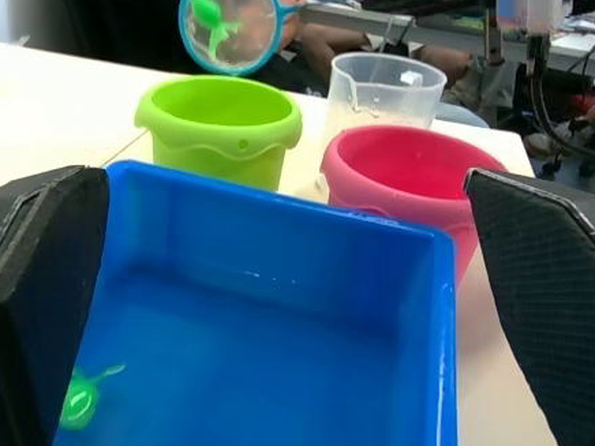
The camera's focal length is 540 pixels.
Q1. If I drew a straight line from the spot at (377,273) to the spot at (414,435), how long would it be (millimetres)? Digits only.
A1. 104

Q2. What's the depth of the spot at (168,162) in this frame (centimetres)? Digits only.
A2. 34.5

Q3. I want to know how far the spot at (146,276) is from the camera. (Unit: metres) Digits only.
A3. 0.322

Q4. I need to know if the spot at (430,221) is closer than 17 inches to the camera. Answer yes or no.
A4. yes

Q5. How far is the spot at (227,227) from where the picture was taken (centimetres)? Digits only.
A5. 30.1

